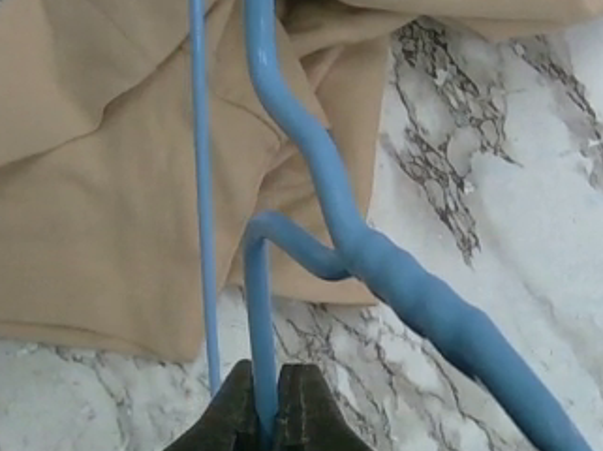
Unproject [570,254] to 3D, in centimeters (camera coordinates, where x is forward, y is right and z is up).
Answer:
(36.1, 13.2, -1.5)

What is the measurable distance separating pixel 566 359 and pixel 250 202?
171mm

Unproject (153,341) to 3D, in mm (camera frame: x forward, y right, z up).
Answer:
(303, -61, -48)

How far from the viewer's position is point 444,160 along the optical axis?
1.164ft

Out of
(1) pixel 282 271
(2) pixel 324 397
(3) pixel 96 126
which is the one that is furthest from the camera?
(1) pixel 282 271

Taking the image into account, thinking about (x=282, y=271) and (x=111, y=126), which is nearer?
(x=111, y=126)

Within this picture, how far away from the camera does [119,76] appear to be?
0.291m

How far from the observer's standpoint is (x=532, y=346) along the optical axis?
0.346m

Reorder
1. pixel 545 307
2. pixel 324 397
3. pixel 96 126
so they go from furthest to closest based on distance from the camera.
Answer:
pixel 545 307 > pixel 96 126 > pixel 324 397

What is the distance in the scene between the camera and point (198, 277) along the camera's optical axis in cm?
29.9

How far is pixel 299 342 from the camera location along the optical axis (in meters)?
0.319

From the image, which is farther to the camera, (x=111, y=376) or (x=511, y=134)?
(x=511, y=134)

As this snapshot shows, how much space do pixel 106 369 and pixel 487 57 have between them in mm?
235

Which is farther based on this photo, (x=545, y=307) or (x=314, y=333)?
(x=545, y=307)

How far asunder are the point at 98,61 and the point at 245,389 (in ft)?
0.659

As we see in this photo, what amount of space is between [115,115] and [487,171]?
0.176m

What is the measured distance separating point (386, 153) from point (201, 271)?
0.352ft

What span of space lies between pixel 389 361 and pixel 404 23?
0.150m

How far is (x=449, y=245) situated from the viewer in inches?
13.64

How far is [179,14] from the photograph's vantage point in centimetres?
29.1

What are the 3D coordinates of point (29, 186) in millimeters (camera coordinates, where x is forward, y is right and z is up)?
(297, -108, 15)

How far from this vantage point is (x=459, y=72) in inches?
14.44

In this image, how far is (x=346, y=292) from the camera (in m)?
0.320
